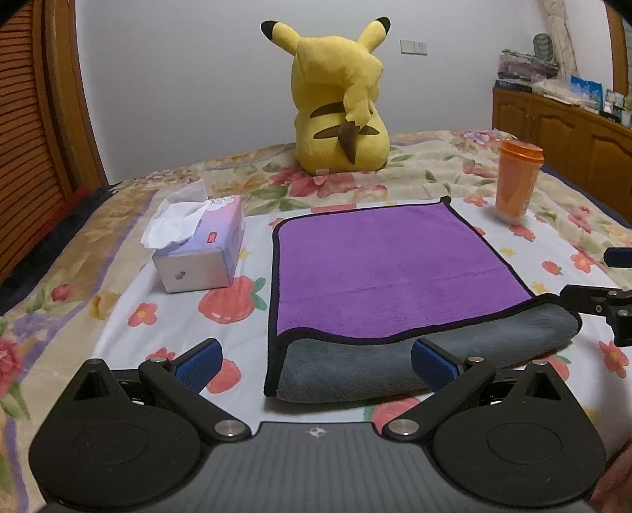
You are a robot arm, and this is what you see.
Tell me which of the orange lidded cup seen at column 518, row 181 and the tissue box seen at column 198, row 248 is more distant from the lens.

The orange lidded cup

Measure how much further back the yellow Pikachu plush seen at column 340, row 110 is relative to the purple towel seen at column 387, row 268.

10.1 inches

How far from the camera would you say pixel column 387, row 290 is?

12.1 inches

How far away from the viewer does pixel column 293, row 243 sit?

15.6 inches

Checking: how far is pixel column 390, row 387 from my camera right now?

7.9 inches

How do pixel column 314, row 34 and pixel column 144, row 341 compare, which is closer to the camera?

Pixel column 144, row 341

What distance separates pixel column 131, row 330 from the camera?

10.9 inches

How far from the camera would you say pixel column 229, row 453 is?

2.0 inches

